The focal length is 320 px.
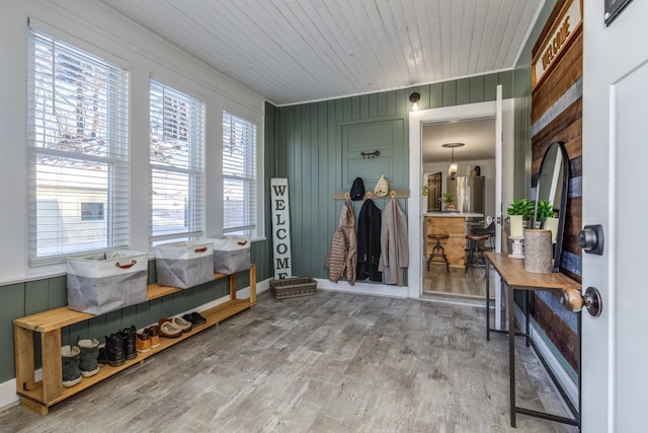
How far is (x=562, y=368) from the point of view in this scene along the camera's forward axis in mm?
1919

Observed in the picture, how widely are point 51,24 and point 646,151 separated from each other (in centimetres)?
298

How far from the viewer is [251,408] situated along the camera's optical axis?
1.82 meters

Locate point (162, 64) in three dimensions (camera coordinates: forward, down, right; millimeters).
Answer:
(2812, -1356, -1442)

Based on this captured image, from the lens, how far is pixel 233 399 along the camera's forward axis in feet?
6.25

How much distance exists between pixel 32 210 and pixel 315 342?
2190 millimetres

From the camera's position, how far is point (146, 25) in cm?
259

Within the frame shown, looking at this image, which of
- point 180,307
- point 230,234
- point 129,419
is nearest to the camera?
point 129,419

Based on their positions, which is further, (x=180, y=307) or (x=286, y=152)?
(x=286, y=152)

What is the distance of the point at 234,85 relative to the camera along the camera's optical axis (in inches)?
147

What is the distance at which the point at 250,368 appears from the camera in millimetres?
2252

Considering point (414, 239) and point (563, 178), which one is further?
point (414, 239)

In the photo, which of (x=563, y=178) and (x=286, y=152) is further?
(x=286, y=152)

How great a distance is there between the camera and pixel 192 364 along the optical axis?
231 cm

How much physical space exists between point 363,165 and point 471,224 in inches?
158

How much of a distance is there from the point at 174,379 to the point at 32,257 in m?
1.18

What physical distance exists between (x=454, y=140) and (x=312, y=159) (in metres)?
3.56

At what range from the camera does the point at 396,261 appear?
3896 millimetres

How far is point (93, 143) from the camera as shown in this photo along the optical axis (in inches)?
91.0

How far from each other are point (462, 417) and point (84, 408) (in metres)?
2.13

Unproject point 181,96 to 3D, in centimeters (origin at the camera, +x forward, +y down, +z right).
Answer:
(305, -116, -138)

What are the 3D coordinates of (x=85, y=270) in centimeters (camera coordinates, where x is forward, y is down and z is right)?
(201, 34, -152)

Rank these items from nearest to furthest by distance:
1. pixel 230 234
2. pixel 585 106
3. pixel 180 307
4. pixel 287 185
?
pixel 585 106, pixel 180 307, pixel 230 234, pixel 287 185
